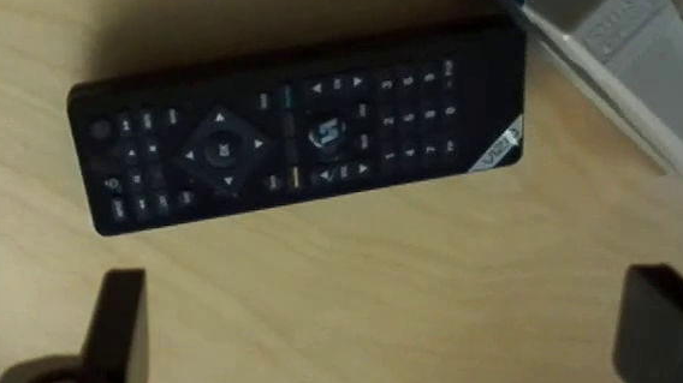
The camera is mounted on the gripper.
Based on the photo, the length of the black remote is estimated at 156mm.
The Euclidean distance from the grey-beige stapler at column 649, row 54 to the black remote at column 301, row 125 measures 112mm.
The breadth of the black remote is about 52mm.
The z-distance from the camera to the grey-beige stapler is 280mm.
